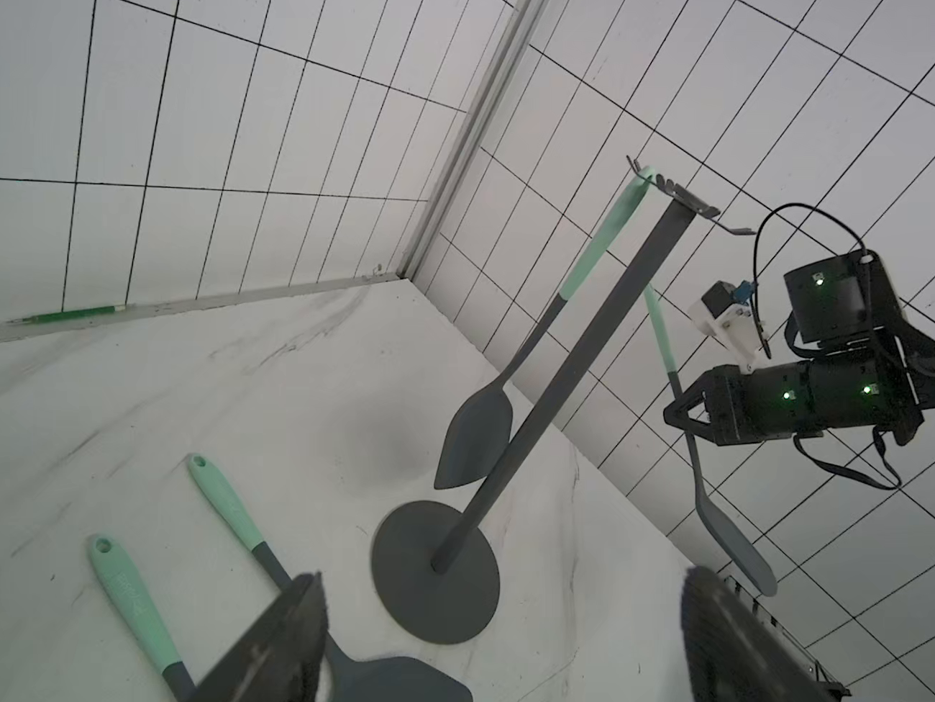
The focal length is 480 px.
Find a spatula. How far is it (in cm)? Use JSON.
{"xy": [395, 700], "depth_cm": 37.7}
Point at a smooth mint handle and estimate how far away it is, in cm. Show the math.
Location: (113, 565)
Edge pixels: (96, 535), (169, 665)
Size in pixels = sqrt((169 - 96)^2 + (665 - 535)^2) = 149 px
Real size ≈ 10.6 cm
Distance = focal length * real size / size in pixels = 480 * 10.6 / 149 = 34.1 cm
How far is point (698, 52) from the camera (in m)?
0.637
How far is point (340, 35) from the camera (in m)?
0.562
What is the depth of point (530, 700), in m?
0.442
